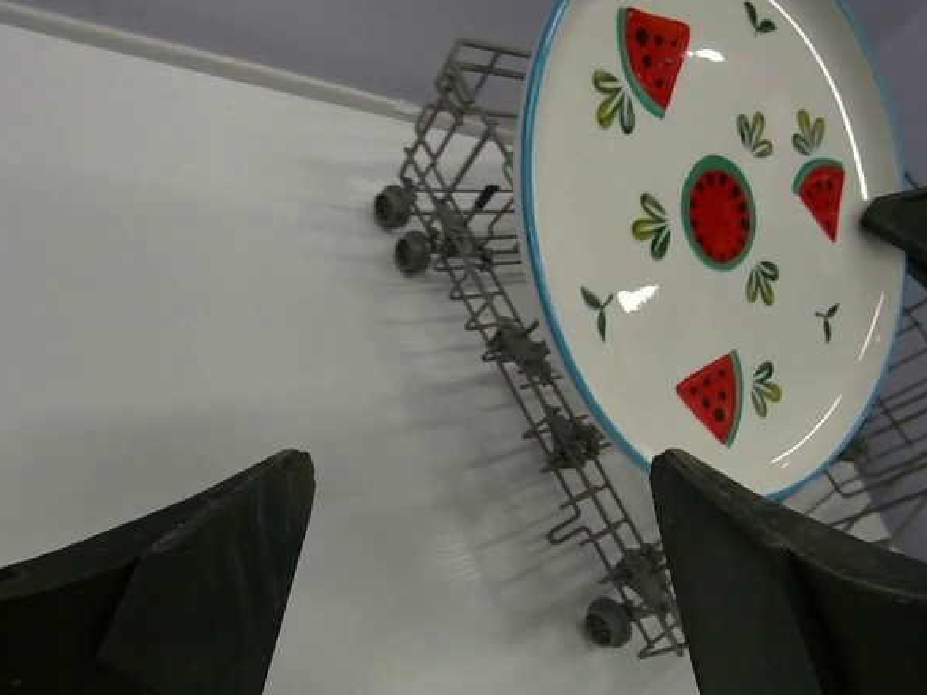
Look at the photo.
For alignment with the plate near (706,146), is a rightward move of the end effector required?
Yes.
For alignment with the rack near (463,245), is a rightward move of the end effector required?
No.
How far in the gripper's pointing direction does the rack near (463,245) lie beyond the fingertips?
29.5 centimetres.
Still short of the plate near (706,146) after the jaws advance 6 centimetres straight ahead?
Yes.
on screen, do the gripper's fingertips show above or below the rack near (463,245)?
Below.
